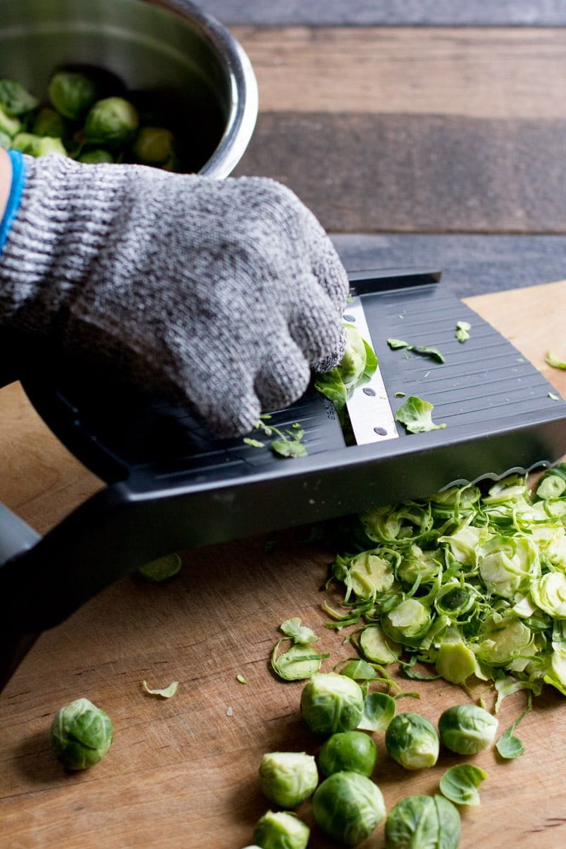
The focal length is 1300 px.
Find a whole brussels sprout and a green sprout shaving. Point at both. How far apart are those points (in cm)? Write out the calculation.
Whole brussels sprout: at (81, 734), depth ≈ 59.3 cm
Green sprout shaving: at (417, 349), depth ≈ 68.8 cm
Gap across the image ≈ 24.4 cm
Depth gap = 68.8 - 59.3 = 9.5 cm
Distance = sqrt(gap across the image^2 + depth gap^2) = sqrt(24.4^2 + 9.5^2) = 26.2 cm
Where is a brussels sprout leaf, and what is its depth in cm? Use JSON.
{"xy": [510, 740], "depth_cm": 62.1}
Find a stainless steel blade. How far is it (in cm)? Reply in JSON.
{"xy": [371, 393], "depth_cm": 65.6}
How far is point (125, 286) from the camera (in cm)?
57.3
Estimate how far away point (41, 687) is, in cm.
63.3
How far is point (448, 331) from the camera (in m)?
0.707
